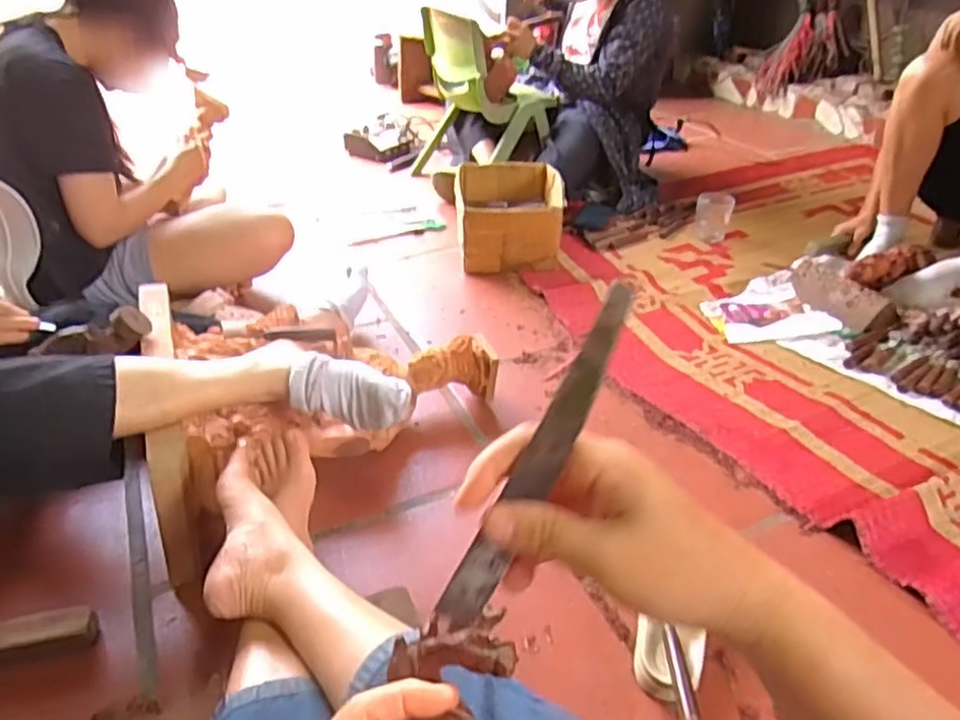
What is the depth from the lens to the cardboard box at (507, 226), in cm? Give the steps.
Opposite edges: (510, 162), (510, 271)
Actual size across the line of sight ≈ 26.4 cm
Size in the image = 271 - 162 = 109 px
Focal length ≈ 680 px
Distance from the camera = focal length × actual size / size in the image = 680 × 26.4 / 109 = 164.7 cm
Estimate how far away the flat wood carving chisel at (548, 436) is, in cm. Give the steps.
Opposite edges: (633, 291), (449, 629)
Actual size across the line of sight ≈ 16.6 cm
Size in the image = √((633 - 449)² + (629 - 291)²) = 385 px
Distance from the camera = focal length × actual size / size in the image = 680 × 16.6 / 385 = 29.3 cm
